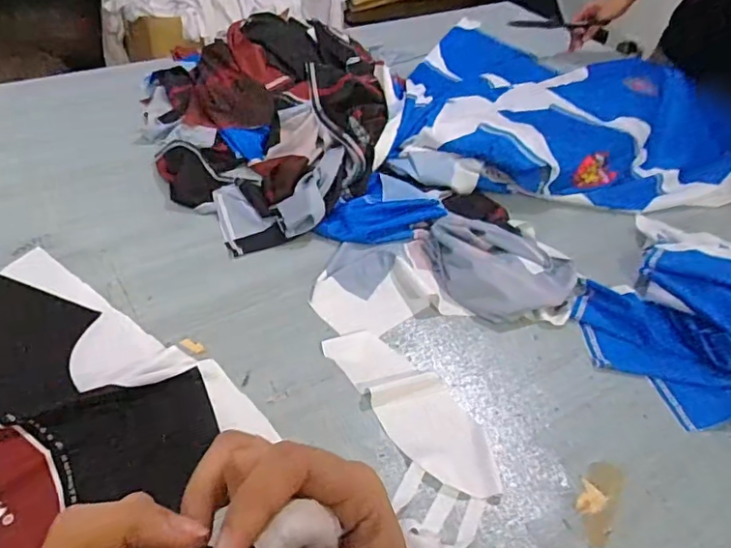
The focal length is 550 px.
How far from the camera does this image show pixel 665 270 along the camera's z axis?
744mm

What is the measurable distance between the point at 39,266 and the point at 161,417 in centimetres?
29.1

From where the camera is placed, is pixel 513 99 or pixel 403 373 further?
pixel 513 99

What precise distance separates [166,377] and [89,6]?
2054 mm

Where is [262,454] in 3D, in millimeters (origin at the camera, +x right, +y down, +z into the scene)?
(-38, 66, 199)

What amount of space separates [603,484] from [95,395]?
50.9cm

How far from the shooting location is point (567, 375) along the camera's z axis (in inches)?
25.30

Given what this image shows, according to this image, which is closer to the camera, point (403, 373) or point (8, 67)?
point (403, 373)

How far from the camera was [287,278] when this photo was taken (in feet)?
2.30

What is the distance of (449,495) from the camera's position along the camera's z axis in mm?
514

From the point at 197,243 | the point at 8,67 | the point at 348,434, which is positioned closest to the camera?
the point at 348,434

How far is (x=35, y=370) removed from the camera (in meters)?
0.57

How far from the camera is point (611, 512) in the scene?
524mm

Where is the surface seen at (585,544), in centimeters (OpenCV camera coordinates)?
(19.4, 24.0, 50.1)

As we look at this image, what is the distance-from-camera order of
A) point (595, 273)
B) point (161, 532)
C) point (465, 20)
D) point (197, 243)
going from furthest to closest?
point (465, 20)
point (595, 273)
point (197, 243)
point (161, 532)

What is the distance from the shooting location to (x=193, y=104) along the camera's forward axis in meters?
0.90

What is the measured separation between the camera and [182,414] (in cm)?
54.7

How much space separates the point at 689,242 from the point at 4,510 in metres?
0.89

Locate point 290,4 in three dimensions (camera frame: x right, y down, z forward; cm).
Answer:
(-27.6, -98.6, 200.1)

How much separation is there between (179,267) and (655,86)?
106.1 cm

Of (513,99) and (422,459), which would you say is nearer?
(422,459)

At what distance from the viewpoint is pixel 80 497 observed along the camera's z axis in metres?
0.48

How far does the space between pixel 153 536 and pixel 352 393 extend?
1.390ft
